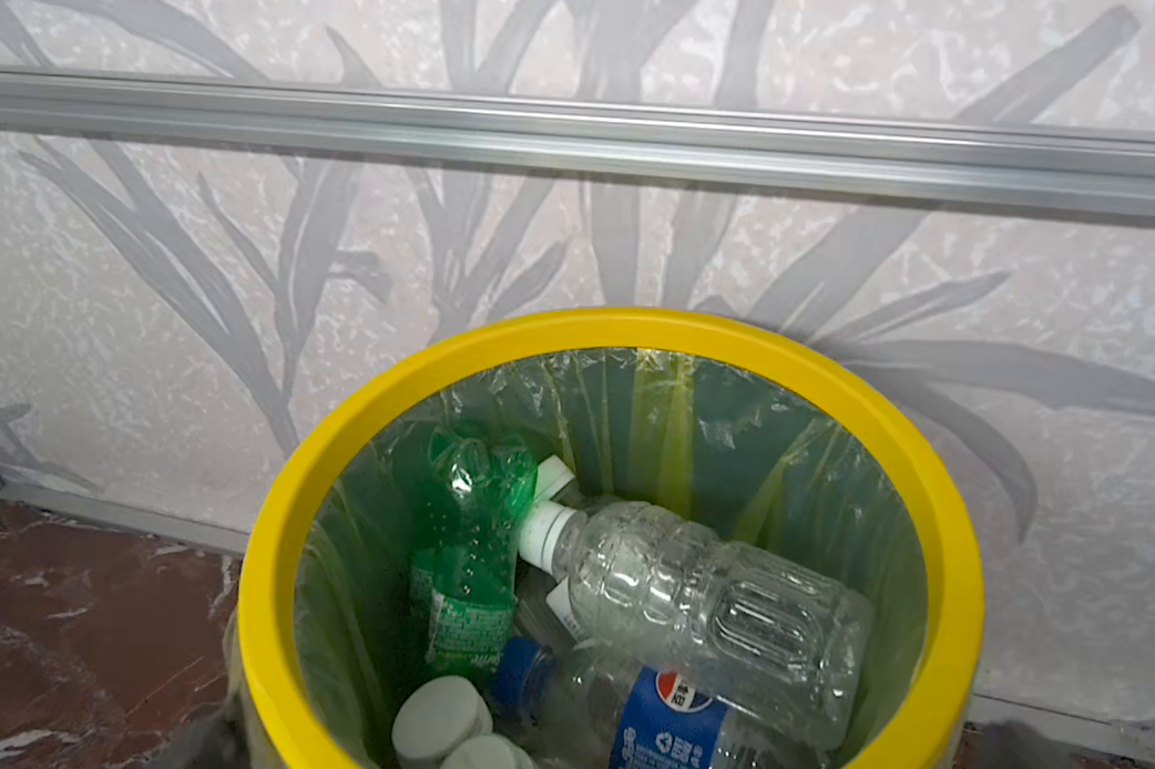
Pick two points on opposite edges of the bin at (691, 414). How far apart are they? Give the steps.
Actual size ~ 24.1 cm
Edge pixels: (235, 641), (979, 650)
Size in pixels = sqrt((979 - 235)**2 + (650 - 641)**2) = 744 px
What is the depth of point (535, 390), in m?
0.410
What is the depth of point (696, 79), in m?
0.414
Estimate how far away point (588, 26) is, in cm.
41.6
